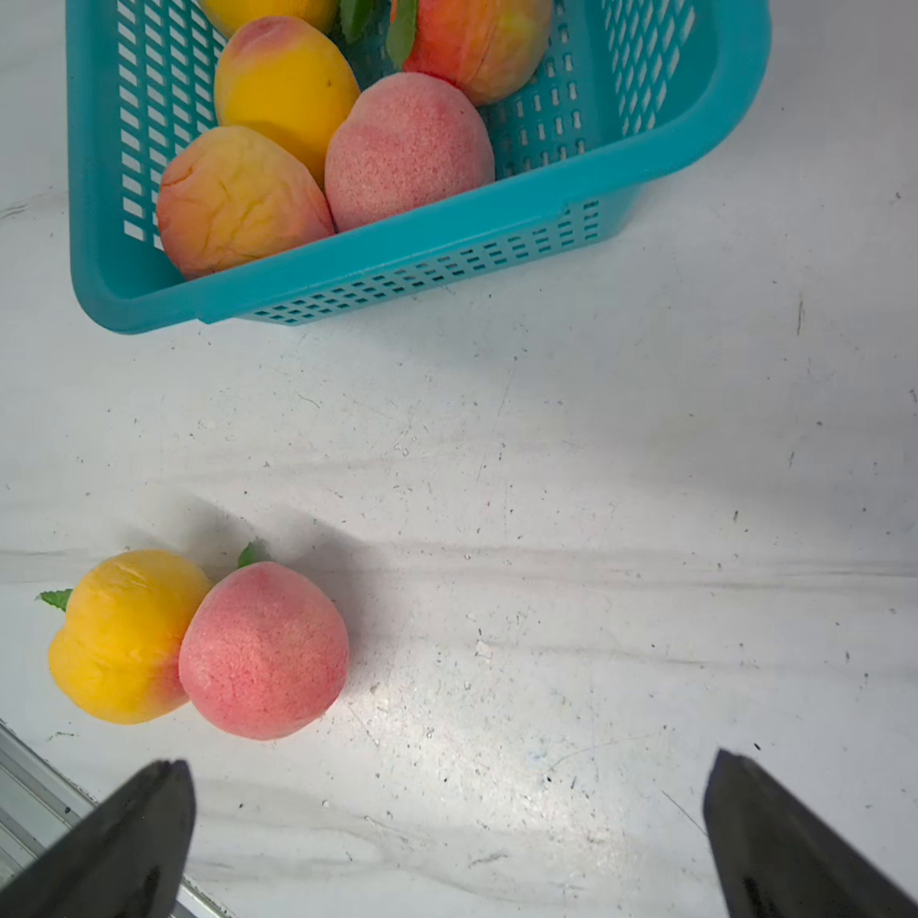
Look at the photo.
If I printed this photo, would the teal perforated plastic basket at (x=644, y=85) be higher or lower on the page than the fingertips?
The teal perforated plastic basket at (x=644, y=85) is higher in the photo.
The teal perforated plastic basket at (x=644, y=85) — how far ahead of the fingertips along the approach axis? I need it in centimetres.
21.1 centimetres ahead.
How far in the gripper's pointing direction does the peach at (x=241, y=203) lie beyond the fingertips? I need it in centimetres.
About 18.0 centimetres along the axis.
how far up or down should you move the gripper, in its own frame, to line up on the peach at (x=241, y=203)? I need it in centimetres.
It's 8.5 centimetres up.
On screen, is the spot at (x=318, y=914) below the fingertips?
Yes.
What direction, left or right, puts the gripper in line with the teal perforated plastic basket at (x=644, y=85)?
Right.
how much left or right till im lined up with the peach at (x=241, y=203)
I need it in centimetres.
About 8.6 centimetres left, I think.
